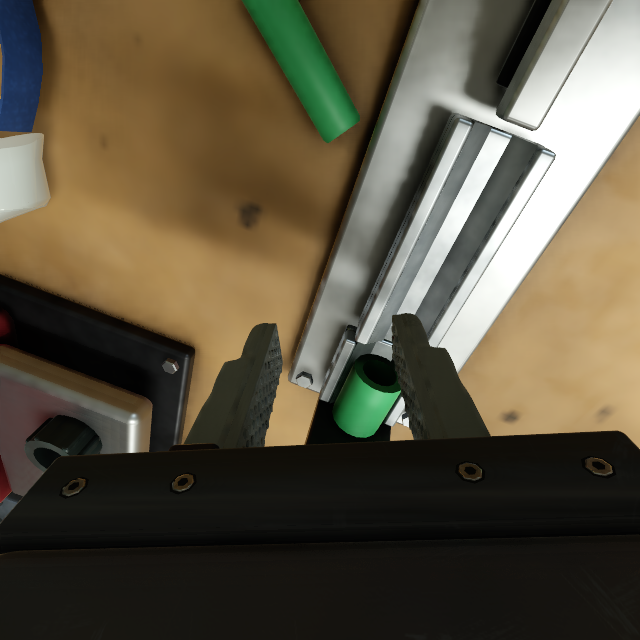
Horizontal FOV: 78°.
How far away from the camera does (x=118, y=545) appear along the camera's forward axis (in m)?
0.062

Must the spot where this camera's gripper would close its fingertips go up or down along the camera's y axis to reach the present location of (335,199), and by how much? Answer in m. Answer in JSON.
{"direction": "up", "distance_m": 0.074}

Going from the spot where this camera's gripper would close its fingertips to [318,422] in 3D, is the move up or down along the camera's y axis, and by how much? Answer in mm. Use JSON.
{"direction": "down", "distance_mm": 53}

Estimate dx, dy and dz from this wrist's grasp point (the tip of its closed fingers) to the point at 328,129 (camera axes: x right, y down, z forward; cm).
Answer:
(-0.3, -9.4, 1.3)

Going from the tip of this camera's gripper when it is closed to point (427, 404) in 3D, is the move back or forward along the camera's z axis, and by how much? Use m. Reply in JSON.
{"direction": "back", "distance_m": 0.059}

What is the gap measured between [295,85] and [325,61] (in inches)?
0.62

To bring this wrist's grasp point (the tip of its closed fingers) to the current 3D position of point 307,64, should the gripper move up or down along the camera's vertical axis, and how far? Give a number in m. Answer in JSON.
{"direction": "up", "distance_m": 0.116}

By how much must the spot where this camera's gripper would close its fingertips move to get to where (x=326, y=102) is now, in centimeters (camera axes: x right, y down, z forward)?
(-0.4, -10.3, 0.7)

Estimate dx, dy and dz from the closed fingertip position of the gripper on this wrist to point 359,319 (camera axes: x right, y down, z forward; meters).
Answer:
(0.016, -0.008, 0.063)

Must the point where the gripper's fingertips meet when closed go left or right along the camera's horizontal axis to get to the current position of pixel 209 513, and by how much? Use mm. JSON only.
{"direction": "left", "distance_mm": 25}

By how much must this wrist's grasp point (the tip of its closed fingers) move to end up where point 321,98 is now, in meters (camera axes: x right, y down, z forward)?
(-0.006, -0.105, 0.007)

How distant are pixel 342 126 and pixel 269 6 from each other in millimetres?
53

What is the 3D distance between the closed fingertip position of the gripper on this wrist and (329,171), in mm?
95

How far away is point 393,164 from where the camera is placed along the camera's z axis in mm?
184

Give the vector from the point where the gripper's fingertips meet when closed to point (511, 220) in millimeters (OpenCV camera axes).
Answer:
(74, -50, 1)

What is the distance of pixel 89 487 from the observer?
72mm

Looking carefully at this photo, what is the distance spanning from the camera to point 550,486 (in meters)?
0.062

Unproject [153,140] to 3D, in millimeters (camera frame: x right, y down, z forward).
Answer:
(-92, -99, 215)

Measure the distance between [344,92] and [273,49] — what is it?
35 mm

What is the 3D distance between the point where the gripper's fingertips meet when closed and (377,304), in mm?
45
